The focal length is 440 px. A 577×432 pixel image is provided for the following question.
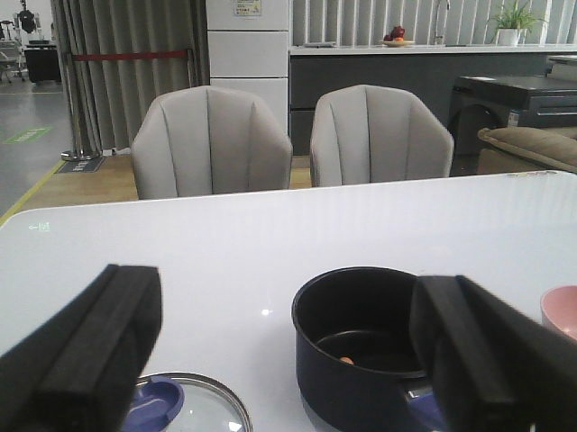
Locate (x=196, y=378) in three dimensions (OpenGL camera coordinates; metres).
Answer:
(-0.095, -0.187, -0.455)

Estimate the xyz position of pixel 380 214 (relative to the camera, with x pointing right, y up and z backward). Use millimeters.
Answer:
(179, -36, -862)

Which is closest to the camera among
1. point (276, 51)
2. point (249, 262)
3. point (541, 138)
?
point (249, 262)

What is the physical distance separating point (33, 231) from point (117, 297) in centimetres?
80.8

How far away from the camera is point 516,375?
0.08 metres

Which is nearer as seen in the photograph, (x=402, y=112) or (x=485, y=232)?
(x=485, y=232)

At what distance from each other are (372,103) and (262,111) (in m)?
0.38

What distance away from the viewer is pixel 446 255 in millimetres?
715

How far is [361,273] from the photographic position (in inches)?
19.43

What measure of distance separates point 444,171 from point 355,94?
38.1 centimetres

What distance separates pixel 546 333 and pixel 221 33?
3.21 metres

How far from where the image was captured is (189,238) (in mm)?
767

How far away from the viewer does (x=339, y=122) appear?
142.6 cm

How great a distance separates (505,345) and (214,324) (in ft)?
1.64

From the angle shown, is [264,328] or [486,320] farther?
[264,328]

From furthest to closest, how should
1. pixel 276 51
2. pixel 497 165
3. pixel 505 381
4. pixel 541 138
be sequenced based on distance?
pixel 276 51 > pixel 497 165 > pixel 541 138 > pixel 505 381

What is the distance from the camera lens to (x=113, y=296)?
0.298ft

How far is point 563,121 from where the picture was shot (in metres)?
1.97

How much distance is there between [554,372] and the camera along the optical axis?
0.07m

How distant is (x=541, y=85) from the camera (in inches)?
80.53

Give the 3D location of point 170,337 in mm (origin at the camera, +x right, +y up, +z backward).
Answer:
(-140, -167, -524)

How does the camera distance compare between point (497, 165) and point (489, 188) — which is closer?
point (489, 188)
